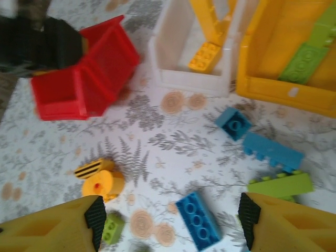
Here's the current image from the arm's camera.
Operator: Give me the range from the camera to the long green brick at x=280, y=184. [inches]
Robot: 8.6 inches
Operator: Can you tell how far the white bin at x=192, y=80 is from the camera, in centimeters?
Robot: 29.0 centimeters
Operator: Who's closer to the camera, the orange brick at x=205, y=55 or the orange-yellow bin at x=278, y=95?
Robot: the orange-yellow bin
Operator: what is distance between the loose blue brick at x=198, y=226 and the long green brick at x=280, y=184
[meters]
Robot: 0.110 meters
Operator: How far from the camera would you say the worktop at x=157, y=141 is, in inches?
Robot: 13.1 inches
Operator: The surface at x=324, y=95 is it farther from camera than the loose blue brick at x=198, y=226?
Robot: no
